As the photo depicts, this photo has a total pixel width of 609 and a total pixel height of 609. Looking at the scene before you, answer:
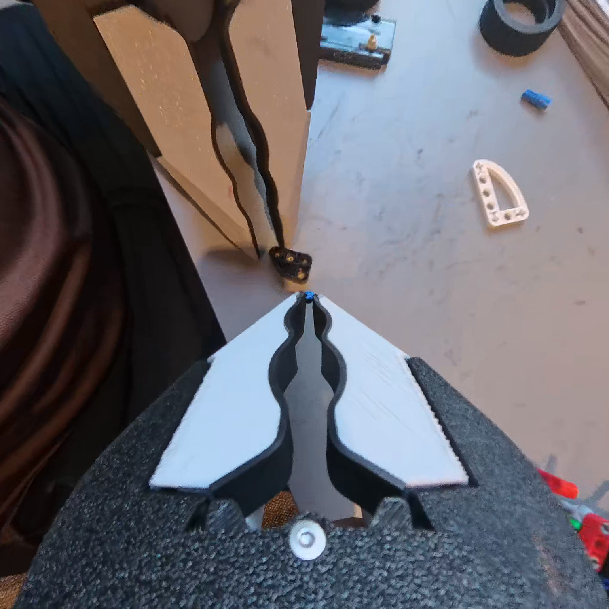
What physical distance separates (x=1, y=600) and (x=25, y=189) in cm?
111.6

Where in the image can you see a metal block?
(356, 42)

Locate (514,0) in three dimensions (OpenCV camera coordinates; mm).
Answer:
(129, -183, 212)

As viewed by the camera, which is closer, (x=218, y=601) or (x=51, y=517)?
(x=218, y=601)

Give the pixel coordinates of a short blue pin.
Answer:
[309,295]

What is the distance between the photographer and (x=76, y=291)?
0.688ft

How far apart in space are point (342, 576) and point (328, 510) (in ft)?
0.441

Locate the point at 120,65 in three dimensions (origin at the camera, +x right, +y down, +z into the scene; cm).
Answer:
(-6.1, -7.9, 11.8)

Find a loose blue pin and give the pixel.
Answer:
[535, 98]

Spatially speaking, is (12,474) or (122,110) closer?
(122,110)

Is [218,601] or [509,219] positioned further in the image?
[509,219]

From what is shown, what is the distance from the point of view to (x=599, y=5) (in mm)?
190

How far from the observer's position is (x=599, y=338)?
178 millimetres

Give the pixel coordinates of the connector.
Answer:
[291, 263]

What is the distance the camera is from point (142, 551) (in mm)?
51

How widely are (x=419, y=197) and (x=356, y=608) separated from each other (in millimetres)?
192

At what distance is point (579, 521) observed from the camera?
14.4 cm

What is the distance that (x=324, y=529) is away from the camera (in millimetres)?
51

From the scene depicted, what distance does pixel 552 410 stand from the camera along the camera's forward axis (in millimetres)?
171

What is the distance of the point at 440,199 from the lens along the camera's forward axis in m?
0.192

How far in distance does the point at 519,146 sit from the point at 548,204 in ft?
0.127
